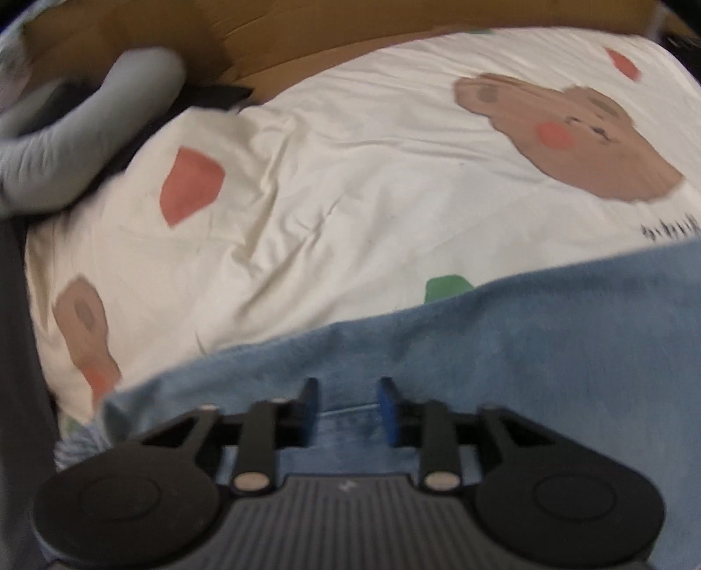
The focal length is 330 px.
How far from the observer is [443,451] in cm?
6.8

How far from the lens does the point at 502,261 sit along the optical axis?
0.668ft

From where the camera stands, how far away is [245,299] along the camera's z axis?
238 millimetres

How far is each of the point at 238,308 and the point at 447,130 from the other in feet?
0.75

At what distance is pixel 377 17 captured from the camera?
0.33 meters

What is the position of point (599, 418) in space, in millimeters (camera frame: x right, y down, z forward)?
(153, 76, 146)

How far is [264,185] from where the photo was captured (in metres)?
0.27

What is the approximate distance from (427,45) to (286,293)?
0.34 metres

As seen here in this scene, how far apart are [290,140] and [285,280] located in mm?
143

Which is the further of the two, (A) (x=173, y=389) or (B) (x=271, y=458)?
(A) (x=173, y=389)

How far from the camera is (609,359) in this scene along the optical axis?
158 mm

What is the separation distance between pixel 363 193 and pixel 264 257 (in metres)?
0.09

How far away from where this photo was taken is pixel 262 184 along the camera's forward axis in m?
0.27

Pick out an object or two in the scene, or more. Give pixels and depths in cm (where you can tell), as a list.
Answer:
- bear sheet [350,175]: 25.3 cm
- jeans [503,350]: 17.7 cm
- grey cushion [88,131]

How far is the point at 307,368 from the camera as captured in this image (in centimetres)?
17.9

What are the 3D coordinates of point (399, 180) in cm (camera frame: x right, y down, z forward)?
(3.6, -9.0, 24.1)

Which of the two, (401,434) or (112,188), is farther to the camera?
(112,188)
